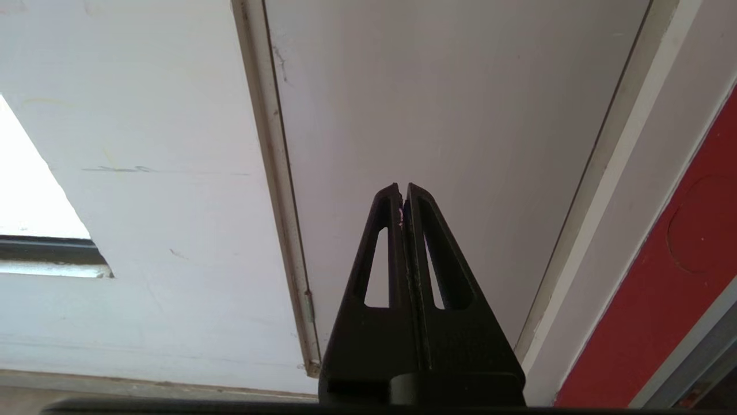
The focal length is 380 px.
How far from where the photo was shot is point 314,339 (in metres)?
0.985

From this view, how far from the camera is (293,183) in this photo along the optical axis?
2.270 ft

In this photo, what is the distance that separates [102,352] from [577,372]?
126.0 centimetres

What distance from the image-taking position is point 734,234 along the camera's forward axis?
47.4 cm

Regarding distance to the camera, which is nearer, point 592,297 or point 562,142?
point 562,142

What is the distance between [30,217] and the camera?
88.2cm

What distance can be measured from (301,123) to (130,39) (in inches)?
10.34

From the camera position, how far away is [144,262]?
81.5cm

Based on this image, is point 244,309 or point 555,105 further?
point 244,309

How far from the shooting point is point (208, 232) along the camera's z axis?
74.4 cm

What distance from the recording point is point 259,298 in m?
0.855

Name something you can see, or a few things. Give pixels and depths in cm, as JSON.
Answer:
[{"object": "white door", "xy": [448, 103], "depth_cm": 57.6}]

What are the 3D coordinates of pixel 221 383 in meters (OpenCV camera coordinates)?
(-0.429, 0.508, 1.115)

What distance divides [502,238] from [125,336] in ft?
3.263

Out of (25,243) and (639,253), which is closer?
(639,253)

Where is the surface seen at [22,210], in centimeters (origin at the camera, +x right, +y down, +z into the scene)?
(-79.4, -0.3, 87.1)

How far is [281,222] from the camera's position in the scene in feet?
2.426

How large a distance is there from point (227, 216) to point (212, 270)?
0.166m
